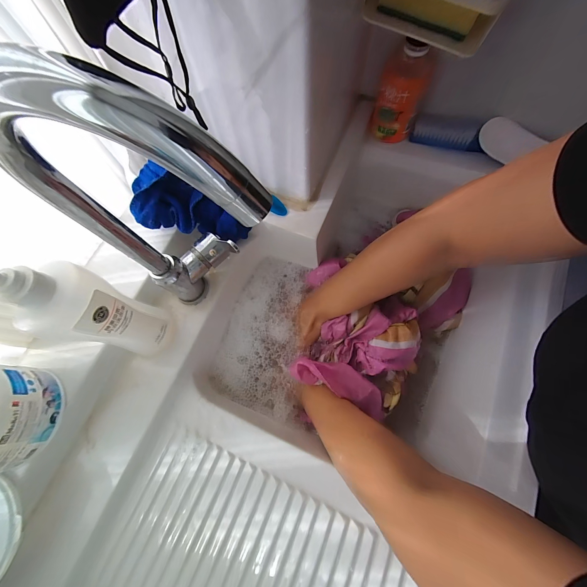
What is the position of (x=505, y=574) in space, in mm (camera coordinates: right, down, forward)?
(121, 160, 151)

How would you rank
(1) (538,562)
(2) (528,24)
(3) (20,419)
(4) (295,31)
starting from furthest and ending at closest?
(2) (528,24) > (3) (20,419) > (4) (295,31) > (1) (538,562)

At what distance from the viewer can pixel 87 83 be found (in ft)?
0.32

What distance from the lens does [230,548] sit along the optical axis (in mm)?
292

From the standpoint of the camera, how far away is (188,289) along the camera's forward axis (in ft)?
1.16

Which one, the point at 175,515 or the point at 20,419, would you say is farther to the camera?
the point at 175,515

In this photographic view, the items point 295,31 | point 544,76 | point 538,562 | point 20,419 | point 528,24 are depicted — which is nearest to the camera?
point 538,562

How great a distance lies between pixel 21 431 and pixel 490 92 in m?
0.69

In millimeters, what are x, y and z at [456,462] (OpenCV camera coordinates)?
(199, 206, 324)

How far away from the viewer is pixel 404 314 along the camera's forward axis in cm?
39.9

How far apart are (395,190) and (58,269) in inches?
19.53

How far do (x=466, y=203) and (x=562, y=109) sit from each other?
10.28 inches

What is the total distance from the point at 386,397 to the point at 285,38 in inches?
16.81

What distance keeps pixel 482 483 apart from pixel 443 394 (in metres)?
0.13

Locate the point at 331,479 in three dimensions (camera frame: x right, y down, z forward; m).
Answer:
(0.045, 0.220, 0.314)

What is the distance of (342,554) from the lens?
0.28 m

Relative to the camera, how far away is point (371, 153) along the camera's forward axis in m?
0.45

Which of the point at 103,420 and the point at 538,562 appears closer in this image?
the point at 538,562

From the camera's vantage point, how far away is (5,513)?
273 mm

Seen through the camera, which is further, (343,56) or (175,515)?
(343,56)

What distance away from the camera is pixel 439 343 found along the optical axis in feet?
1.51

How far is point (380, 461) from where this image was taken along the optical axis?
24.5 cm

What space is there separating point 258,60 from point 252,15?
0.098 feet
